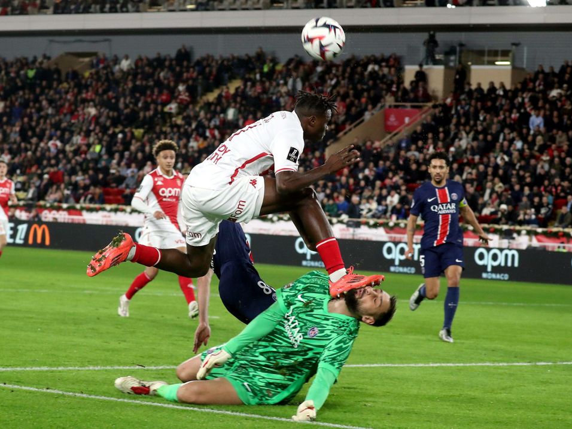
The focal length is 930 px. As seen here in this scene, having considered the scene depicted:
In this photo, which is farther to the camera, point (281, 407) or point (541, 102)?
point (541, 102)

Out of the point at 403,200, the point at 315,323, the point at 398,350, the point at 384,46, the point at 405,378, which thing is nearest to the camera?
the point at 315,323

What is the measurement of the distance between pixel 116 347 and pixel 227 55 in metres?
31.7

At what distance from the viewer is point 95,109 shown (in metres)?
38.3

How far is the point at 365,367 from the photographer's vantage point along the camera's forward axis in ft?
28.2

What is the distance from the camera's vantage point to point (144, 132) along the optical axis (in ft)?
120

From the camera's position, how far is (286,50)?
1473 inches

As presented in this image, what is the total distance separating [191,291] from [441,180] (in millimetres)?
3491

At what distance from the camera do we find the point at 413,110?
105ft

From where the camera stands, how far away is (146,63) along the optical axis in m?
39.4

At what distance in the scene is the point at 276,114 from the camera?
286 inches

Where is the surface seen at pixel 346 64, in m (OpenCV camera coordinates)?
(2.16, -5.40, 33.50)

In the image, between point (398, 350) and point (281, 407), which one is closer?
point (281, 407)

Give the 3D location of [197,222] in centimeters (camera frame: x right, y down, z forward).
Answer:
(-70, 7, 736)

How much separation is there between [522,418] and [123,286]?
10923 mm

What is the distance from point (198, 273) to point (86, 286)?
8652 millimetres

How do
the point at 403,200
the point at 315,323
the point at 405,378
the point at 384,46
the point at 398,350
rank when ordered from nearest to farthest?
the point at 315,323, the point at 405,378, the point at 398,350, the point at 403,200, the point at 384,46

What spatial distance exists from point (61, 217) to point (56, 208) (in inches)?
12.6

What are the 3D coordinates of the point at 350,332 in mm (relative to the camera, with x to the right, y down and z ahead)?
(415, 753, 5949)

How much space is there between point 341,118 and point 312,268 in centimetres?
1067

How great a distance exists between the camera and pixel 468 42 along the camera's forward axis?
33187 millimetres

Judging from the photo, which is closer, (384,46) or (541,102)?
(541,102)

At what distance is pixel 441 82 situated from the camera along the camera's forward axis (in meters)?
32.4
